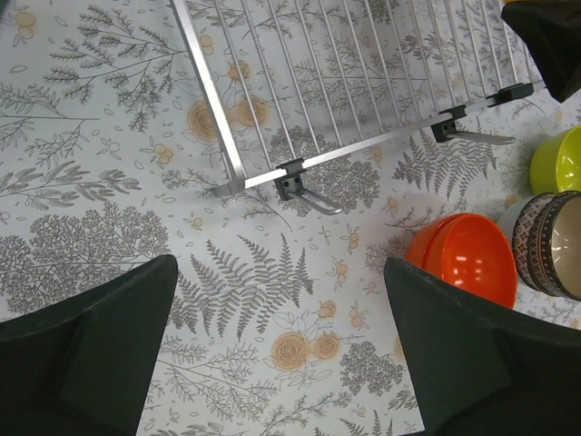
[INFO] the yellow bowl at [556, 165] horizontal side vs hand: right
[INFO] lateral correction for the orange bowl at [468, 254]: right
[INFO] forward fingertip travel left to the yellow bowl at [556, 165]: 0.229 m
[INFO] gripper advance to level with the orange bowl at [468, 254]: 0.136 m
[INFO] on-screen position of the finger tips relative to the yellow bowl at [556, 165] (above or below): below
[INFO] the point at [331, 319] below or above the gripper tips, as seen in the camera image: below
